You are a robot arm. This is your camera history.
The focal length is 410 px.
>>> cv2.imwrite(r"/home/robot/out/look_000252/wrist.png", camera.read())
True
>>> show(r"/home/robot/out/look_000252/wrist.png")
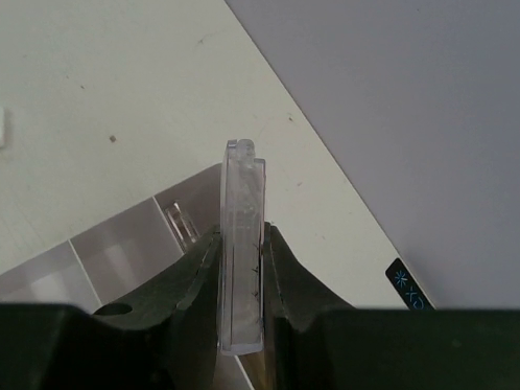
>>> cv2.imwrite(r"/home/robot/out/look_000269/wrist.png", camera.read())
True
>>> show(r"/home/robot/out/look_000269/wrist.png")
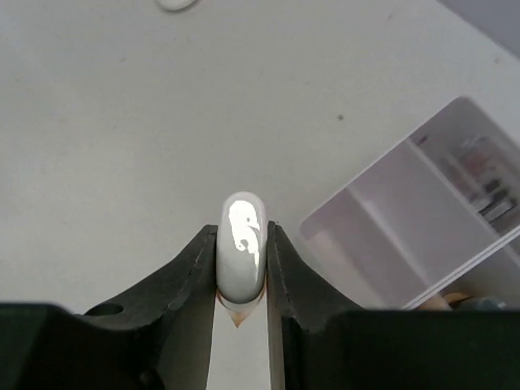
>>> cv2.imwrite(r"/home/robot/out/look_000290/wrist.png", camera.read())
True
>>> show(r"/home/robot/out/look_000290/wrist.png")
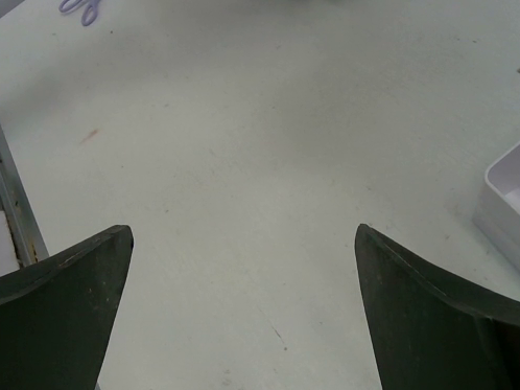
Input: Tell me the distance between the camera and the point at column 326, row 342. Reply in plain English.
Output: About 32.2 cm from the camera.
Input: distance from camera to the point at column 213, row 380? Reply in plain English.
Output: Depth: 33.5 cm.
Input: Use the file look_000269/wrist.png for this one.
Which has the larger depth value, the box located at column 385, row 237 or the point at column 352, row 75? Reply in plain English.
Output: Probably the point at column 352, row 75.
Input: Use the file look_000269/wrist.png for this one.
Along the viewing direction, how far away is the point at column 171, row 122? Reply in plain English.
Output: The depth is 43.2 cm.
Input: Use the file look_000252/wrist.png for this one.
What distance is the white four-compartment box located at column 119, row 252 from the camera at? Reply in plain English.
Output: Somewhere near 33.4 cm.
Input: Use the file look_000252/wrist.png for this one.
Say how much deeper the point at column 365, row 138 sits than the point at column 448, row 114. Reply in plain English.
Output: Around 7.9 cm deeper.
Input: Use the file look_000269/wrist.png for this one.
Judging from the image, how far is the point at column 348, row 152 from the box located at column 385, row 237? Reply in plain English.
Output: approx 14.2 cm
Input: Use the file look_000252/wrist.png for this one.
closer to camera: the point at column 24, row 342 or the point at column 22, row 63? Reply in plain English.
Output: Looks like the point at column 24, row 342.
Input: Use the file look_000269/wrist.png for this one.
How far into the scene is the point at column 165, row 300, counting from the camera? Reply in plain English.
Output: Roughly 8.2 cm from the viewpoint.
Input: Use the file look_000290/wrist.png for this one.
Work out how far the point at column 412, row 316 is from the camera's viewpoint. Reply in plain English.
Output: Around 9.5 cm.
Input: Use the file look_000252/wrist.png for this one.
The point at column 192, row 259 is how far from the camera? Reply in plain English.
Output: Close to 10.8 cm.
